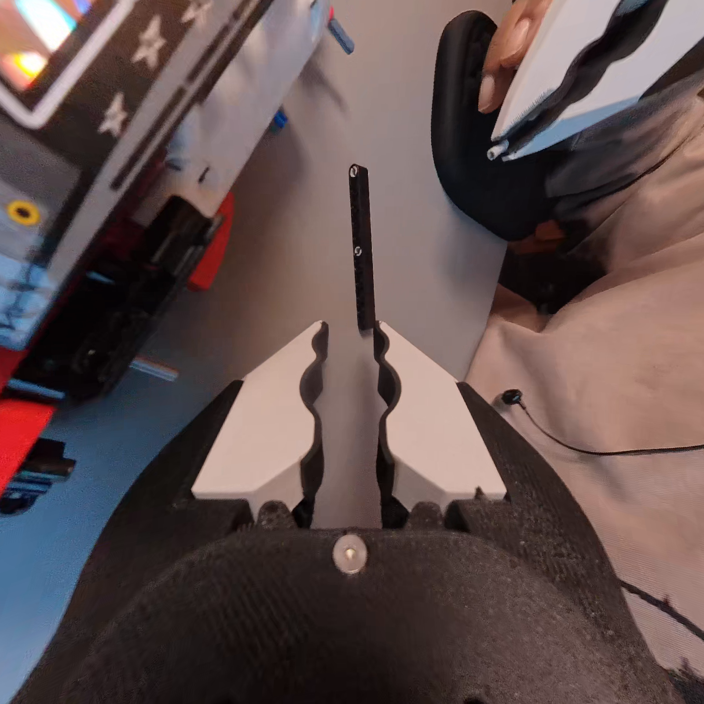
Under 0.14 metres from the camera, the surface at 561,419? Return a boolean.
false
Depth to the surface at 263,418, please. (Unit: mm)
81 millimetres
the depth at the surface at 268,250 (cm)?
13.2 centimetres
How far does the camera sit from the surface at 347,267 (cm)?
16.4 centimetres
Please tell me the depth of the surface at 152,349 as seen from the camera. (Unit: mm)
107 millimetres
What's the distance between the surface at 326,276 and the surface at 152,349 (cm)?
8.5 centimetres
